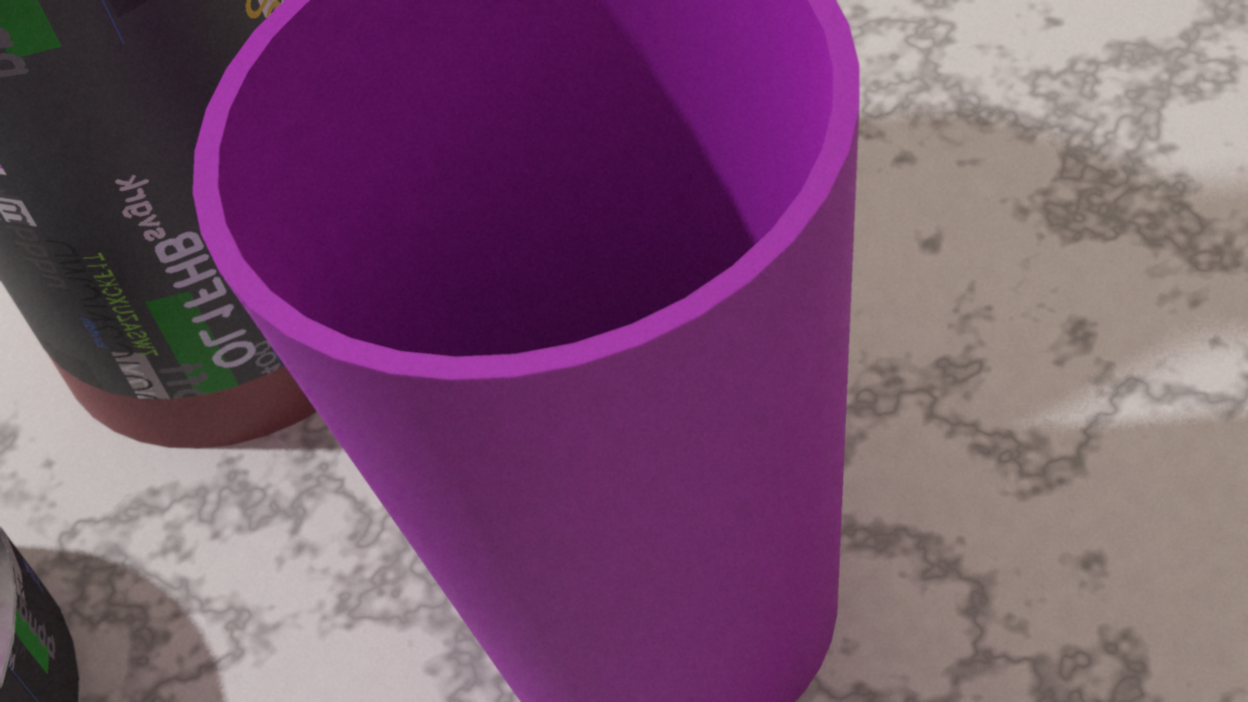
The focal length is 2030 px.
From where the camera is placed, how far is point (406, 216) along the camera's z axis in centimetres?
28.0

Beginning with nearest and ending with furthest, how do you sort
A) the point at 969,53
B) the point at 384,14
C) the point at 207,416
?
the point at 384,14 → the point at 207,416 → the point at 969,53

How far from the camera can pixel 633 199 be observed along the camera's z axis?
0.956ft

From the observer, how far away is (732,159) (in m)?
0.28

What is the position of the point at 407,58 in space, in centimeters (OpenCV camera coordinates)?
(-2.8, -3.9, 26.7)

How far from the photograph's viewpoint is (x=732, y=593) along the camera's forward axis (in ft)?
0.87

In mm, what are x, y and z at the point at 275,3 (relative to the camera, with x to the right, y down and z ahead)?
(-53, -53, 307)

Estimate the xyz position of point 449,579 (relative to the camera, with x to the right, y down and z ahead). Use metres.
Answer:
(-0.023, 0.030, 0.267)

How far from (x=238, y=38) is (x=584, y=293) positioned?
64 mm

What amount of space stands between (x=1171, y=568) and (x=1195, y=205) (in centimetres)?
7.4

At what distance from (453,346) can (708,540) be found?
0.06 metres

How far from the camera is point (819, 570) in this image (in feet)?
0.93

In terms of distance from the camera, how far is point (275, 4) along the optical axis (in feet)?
1.01

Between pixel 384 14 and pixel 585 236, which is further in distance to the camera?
pixel 585 236

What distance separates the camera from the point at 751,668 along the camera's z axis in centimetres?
28.6

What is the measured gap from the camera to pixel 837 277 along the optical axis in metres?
0.24

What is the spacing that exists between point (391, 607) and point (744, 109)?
111mm

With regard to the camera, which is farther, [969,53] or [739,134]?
[969,53]

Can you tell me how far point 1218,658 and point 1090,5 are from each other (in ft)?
0.47

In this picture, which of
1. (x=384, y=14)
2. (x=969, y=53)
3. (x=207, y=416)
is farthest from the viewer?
(x=969, y=53)

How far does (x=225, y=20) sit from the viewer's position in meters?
0.30

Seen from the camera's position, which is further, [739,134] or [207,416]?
[207,416]

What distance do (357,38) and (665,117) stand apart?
0.145 feet
